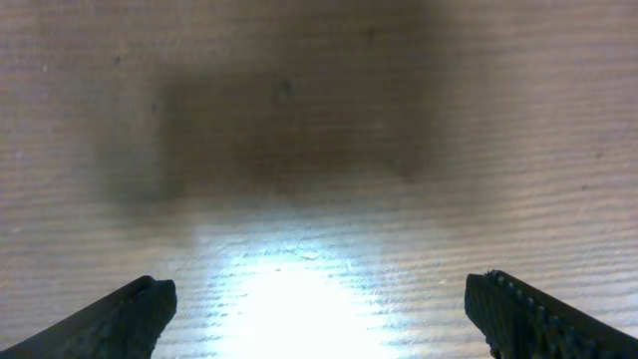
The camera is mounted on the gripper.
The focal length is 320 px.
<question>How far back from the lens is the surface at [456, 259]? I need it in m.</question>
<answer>approximately 0.143 metres</answer>
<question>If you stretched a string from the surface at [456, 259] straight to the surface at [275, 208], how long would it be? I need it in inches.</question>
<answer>approximately 3.2 inches</answer>
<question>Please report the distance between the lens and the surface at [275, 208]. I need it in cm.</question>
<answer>approximately 13.1 centimetres</answer>
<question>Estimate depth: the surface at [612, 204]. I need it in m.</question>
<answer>approximately 0.147 metres</answer>
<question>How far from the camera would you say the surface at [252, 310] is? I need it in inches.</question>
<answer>approximately 5.4 inches</answer>
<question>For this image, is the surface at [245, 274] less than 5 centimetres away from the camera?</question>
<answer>no</answer>
